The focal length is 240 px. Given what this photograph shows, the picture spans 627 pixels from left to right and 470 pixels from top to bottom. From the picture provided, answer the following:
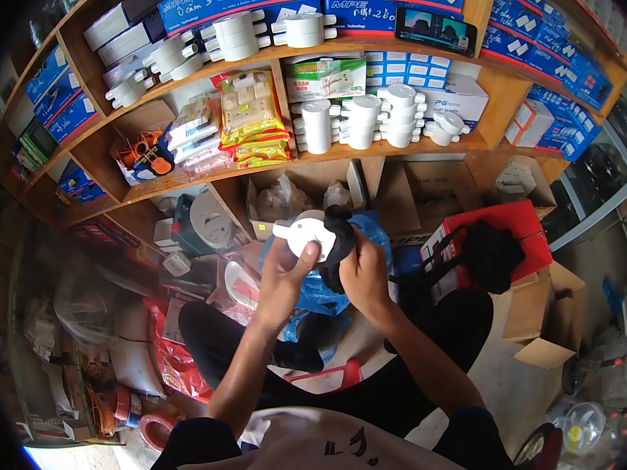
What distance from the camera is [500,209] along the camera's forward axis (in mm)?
554

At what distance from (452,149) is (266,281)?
636 millimetres

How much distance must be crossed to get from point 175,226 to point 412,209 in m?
0.932

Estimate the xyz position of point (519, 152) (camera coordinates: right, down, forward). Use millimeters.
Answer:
(757, -312, 612)

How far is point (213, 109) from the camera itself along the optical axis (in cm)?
49.0

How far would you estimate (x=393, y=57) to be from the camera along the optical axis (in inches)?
16.17

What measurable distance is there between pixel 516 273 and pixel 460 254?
0.188 meters

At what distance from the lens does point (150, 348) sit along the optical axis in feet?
3.047

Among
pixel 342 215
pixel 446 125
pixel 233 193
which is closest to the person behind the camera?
pixel 342 215

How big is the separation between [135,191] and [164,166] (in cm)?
16.2

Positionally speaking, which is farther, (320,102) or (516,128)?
(516,128)

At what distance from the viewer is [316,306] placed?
24.86 inches

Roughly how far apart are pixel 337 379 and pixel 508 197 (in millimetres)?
1140

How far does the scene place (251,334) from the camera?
309 mm

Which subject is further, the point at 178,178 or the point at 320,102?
the point at 178,178

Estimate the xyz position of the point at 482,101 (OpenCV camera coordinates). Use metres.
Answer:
(0.486, -0.396, 0.497)

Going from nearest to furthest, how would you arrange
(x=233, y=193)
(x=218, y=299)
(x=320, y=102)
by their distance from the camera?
(x=320, y=102) < (x=233, y=193) < (x=218, y=299)

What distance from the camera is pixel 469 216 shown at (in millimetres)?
569

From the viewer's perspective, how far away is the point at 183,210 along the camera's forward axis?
936mm

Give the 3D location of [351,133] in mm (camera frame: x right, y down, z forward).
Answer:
(91, -254, 560)

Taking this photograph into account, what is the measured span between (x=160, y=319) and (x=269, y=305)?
93.8cm

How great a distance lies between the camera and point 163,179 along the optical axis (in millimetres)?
627

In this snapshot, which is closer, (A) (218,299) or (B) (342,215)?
(B) (342,215)
